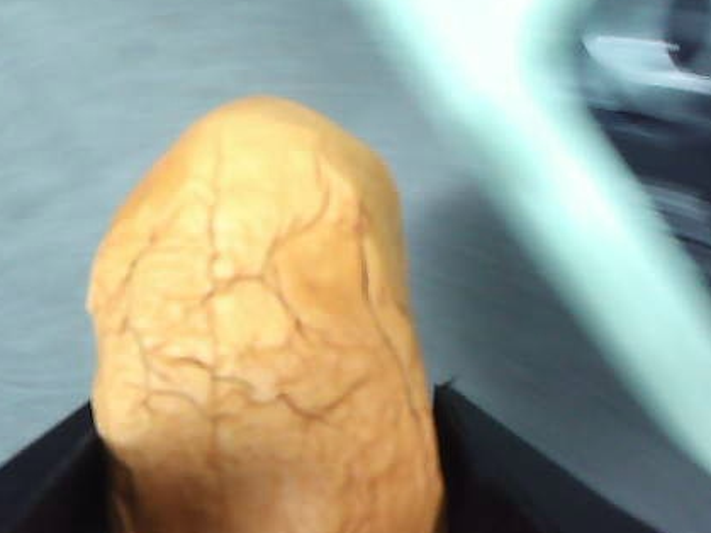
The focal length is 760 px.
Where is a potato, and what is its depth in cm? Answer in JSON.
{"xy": [263, 403], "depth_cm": 10.0}
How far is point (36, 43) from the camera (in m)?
0.26
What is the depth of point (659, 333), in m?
0.18
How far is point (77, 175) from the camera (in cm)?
25.3
